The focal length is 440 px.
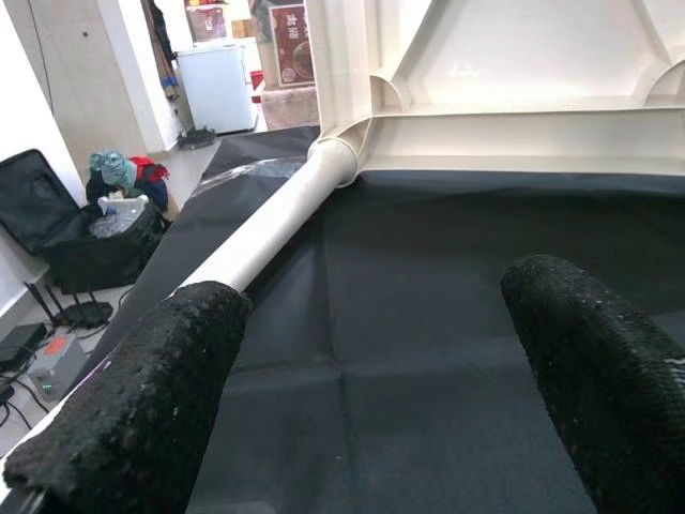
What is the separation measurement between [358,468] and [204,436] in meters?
0.11

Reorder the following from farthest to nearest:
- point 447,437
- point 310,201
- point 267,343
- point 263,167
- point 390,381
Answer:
point 263,167 → point 310,201 → point 267,343 → point 390,381 → point 447,437

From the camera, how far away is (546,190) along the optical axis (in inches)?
15.11

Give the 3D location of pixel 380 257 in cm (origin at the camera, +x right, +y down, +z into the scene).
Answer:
(2.4, 0.1, 31.0)

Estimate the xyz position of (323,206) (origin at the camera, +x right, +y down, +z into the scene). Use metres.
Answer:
(-0.021, -0.045, 0.398)

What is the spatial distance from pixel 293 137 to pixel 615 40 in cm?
41.8

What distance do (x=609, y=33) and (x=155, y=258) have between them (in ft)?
1.30

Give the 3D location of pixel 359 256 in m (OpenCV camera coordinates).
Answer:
(0.009, 0.001, 0.314)

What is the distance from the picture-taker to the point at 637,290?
0.25 metres

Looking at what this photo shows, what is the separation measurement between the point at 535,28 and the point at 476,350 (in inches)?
11.21

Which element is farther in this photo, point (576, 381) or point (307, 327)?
point (307, 327)

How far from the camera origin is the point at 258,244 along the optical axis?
30.6cm

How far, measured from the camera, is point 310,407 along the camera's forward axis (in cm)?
19.8

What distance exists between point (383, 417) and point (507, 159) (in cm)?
28.1

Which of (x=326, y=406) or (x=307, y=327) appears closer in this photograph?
(x=326, y=406)

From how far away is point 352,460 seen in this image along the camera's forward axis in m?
0.17

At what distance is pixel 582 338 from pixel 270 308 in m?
0.21

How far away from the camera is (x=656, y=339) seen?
6.4 centimetres

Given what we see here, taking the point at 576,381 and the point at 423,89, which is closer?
the point at 576,381

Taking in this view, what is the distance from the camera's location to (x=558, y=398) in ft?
0.26

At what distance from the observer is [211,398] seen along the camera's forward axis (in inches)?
3.11

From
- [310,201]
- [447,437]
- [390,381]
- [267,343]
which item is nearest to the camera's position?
[447,437]

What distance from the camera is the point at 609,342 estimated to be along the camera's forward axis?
0.220 feet
